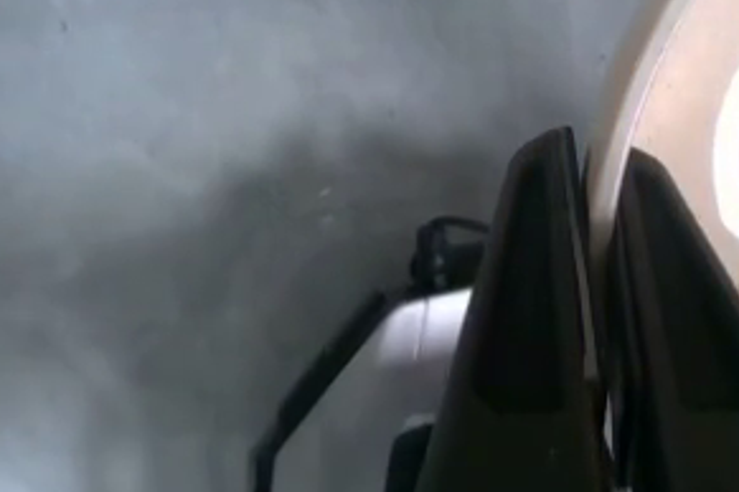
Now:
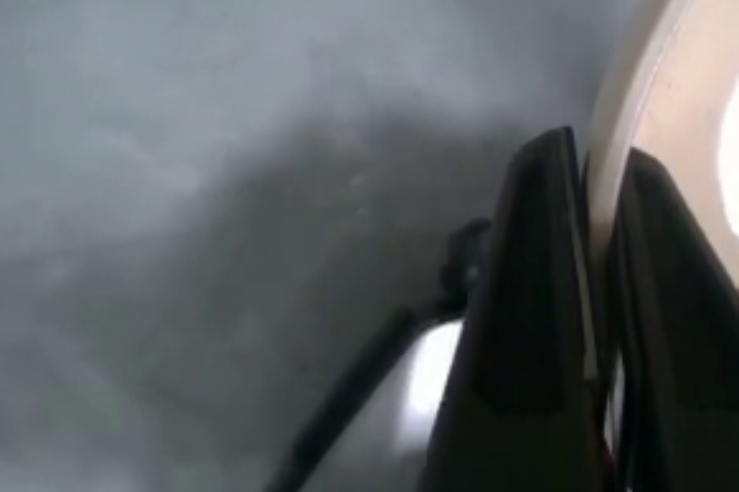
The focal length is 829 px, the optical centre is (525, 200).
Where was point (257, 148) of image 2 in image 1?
[249, 157]
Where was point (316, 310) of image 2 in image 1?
[296, 303]
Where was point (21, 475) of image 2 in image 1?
[26, 445]
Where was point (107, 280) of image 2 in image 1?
[111, 271]
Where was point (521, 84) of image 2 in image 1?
[485, 107]
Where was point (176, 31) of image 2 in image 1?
[180, 53]
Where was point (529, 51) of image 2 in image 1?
[493, 78]
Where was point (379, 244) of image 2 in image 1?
[355, 246]
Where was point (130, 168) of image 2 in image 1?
[135, 172]
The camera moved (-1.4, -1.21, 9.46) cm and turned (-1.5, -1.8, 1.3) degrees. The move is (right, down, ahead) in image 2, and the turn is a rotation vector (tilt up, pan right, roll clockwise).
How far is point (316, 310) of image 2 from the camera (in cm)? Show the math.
Same point in image 1: (296, 303)
Lens distortion: small
Corrected for the turn = (296, 303) rotated by (1.5, 1.8, -1.3) degrees = (327, 285)
Parallax in y = 285 - 310 = -25 px
Pixels from centre = 285 - 200 = 85 px
Depth = (focal length * move down - pixels from centre * move ahead) / parallax = (829 * (-1.21) - 85 * 9.46) / (-25) = (-1003.09 - 804.1) / (-25) = -1807.19 / (-25) = 72.3 cm
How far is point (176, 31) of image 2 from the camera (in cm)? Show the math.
Same point in image 1: (180, 53)
Lens distortion: small
Corrected for the turn = (180, 53) rotated by (1.5, 1.8, -1.3) degrees = (205, 40)
Parallax in x = 205 - 176 = 29 px
Pixels from centre = 205 - 525 = -320 px
Depth = (focal length * move right - pixels from centre * move ahead) / parallax = (829 * (-1.4) - (-320) * 9.46) / 29 = (-1160.6 - (-3027.2)) / 29 = 1866.6 / 29 = 64.4 cm
